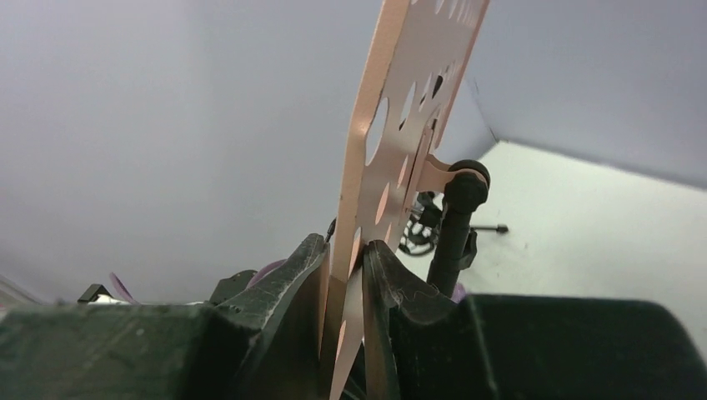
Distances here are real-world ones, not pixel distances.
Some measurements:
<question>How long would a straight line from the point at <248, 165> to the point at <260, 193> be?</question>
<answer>About 7.0 centimetres.</answer>
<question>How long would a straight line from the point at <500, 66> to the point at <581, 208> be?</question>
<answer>About 32.6 centimetres.</answer>
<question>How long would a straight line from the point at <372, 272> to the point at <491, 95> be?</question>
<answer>About 85.6 centimetres.</answer>
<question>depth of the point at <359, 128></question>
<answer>About 10.7 centimetres.</answer>
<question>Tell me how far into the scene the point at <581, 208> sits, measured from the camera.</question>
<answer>About 65.1 centimetres.</answer>
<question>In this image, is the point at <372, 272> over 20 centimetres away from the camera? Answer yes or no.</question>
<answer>No.</answer>
